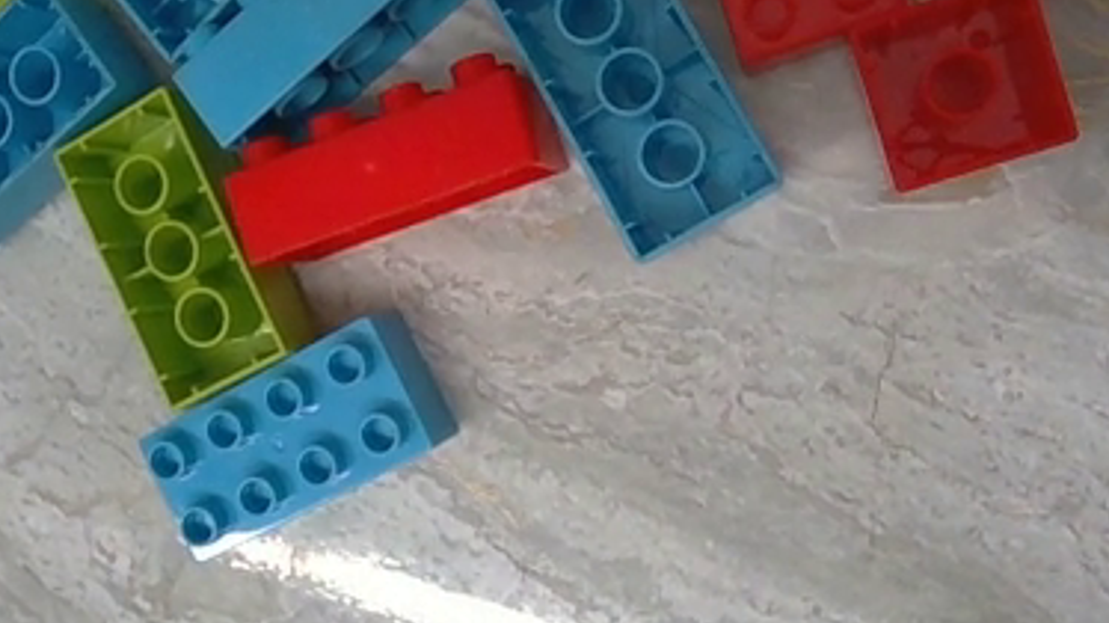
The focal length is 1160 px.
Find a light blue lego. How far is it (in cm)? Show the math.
Position in the image: (641, 99)
Edges: (560, 119), (702, 39)
Apparent span = sqrt((702 - 560)^2 + (119 - 39)^2) = 163 px
Actual span: about 3.1 cm
Depth = focal length * actual span / apparent span = 1160 * 3.1 / 163 = 22.1 cm
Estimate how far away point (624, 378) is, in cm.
24.9
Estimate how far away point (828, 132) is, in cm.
23.4
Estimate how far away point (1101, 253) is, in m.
0.223
